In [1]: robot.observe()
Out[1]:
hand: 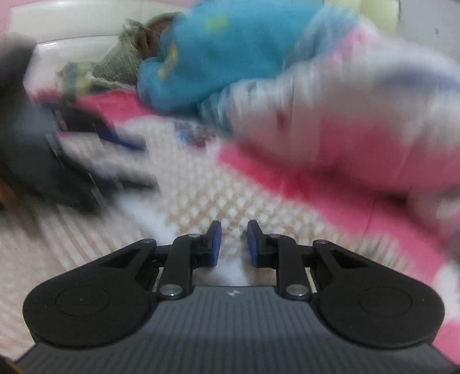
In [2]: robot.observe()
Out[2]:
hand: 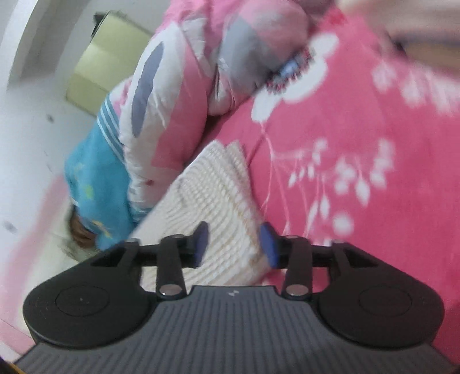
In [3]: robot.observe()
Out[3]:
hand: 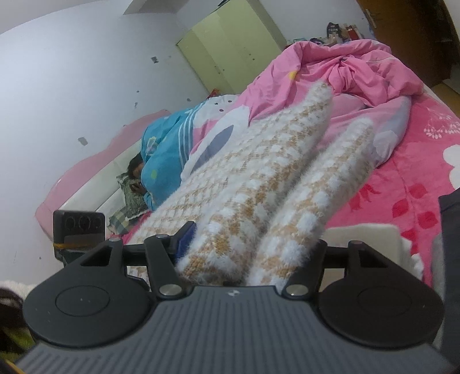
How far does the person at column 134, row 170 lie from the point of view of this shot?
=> Looks like 52.7 in.
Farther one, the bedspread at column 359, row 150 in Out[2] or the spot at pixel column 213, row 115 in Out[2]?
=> The spot at pixel column 213, row 115 in Out[2], I'd say.
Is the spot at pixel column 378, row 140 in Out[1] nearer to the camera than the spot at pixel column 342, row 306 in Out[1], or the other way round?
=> The spot at pixel column 342, row 306 in Out[1] is closest.
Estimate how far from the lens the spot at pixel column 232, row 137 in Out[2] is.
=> Maybe 15.9 in.
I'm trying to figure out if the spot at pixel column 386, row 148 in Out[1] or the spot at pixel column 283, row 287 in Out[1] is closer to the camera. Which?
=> The spot at pixel column 283, row 287 in Out[1], by the look of it.
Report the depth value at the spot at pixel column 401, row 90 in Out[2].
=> Roughly 5.8 in from the viewpoint.
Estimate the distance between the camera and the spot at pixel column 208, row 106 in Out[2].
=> That's 18.2 in.
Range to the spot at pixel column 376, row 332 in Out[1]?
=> 1.5 in.
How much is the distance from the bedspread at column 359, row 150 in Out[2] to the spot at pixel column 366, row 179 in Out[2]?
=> ~1.3 in
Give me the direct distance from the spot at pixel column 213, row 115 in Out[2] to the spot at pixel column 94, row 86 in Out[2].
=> Estimated: 88.0 in.
